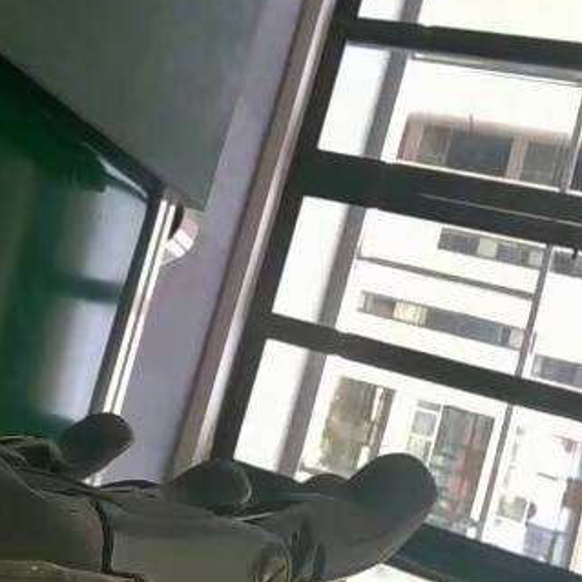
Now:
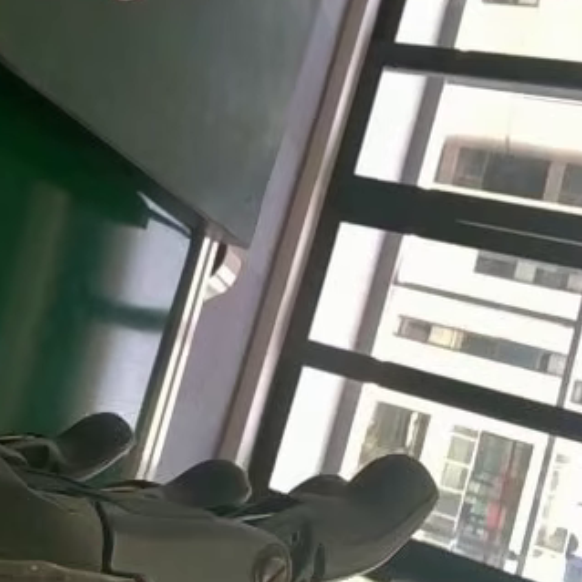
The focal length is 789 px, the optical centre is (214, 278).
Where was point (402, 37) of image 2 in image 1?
[365, 12]
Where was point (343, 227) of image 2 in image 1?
[306, 200]
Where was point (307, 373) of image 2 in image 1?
[271, 345]
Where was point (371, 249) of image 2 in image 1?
[334, 222]
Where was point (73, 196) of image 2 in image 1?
[35, 162]
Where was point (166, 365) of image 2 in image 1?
[122, 335]
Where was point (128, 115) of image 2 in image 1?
[84, 77]
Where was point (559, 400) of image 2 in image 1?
[518, 372]
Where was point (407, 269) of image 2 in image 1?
[371, 243]
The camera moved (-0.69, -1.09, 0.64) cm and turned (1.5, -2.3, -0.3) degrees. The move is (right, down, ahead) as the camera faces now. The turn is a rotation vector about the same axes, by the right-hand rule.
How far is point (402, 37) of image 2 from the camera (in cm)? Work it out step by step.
In image 1: (365, 12)
Lens distortion: small
With the camera's turn undone = (365, 12) rotated by (-1.5, 2.3, 0.3) degrees = (398, 34)
Disparity in x = 398 - 402 = -4 px, too small to triangulate
Depth ≈ 297.6 cm
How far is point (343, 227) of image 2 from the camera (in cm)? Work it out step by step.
In image 1: (306, 200)
Lens distortion: small
With the camera's turn undone = (306, 200) rotated by (-1.5, 2.3, 0.3) degrees = (338, 221)
Disparity in y = 221 - 227 = -6 px, too small to triangulate
Depth ≈ 274.1 cm
